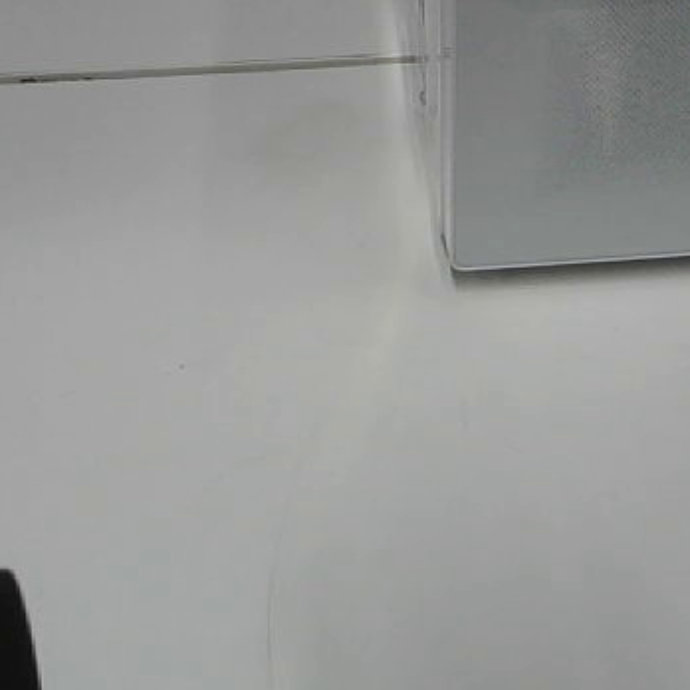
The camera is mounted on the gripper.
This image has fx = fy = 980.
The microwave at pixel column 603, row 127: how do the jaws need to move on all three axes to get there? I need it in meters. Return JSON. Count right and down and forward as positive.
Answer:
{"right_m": 0.092, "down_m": -0.040, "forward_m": 0.380}
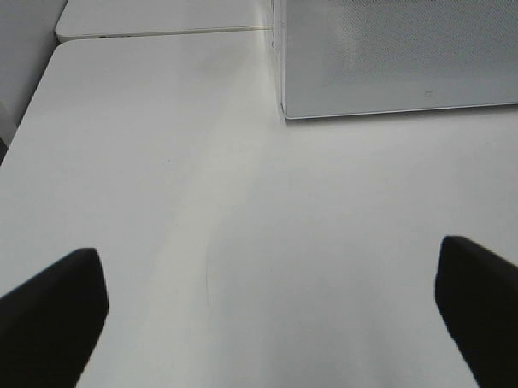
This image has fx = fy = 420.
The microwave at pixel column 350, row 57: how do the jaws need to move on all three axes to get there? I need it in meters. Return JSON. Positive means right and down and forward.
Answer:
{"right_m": 0.092, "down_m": -0.040, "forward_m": 0.381}
